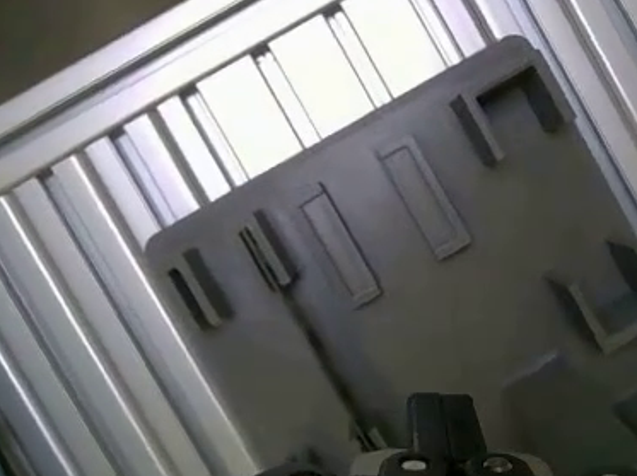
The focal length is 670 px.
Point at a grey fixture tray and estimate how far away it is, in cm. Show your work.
Location: (449, 244)
Edges: (255, 447), (634, 240)
Size in pixels = √((634 - 255)² + (447 - 240)²) = 432 px
Actual size ≈ 19.9 cm
Distance from the camera = focal length · actual size / size in pixels = 670 · 19.9 / 432 = 30.9 cm
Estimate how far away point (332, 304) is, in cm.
31.6
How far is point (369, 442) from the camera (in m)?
0.299
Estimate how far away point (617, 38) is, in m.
0.324
